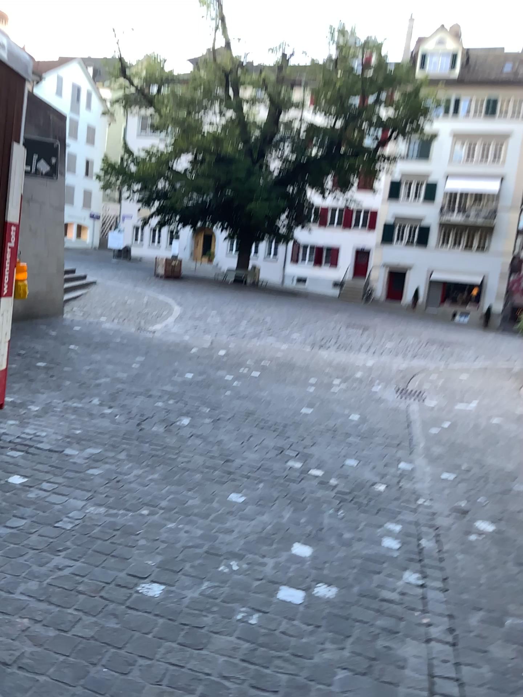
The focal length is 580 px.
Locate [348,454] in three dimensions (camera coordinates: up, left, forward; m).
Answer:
(-0.87, -0.68, 4.46)

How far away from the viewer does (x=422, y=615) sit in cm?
243

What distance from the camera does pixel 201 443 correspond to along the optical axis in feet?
13.6

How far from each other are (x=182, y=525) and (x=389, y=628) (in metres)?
1.10

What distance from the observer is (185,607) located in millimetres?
2223

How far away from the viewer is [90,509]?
2.92 metres

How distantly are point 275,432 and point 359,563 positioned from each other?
1.94 meters

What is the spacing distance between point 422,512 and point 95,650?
7.39 feet

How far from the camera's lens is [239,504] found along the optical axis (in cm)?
326

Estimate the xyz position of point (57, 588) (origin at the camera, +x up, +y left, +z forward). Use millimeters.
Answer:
(-948, 779, 2225)

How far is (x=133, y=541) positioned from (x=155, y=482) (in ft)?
2.43

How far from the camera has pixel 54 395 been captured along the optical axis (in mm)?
4801

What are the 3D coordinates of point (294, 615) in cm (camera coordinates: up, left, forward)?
(-108, -13, 228)

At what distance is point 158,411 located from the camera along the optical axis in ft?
15.4

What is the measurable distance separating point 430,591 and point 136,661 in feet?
4.62

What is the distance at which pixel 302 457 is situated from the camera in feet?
13.9

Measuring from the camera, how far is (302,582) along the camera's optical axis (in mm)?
2535
